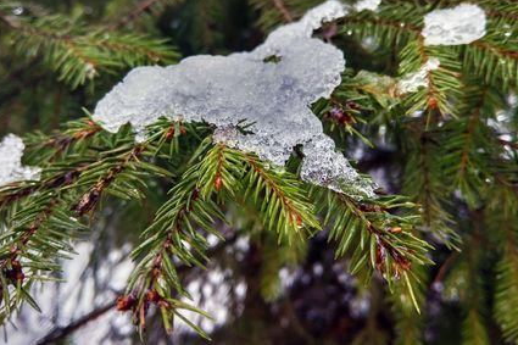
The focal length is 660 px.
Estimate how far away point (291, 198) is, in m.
0.27
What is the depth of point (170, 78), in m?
0.32
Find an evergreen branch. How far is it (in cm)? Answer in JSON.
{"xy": [180, 235], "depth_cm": 25.9}
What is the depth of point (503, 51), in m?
0.31
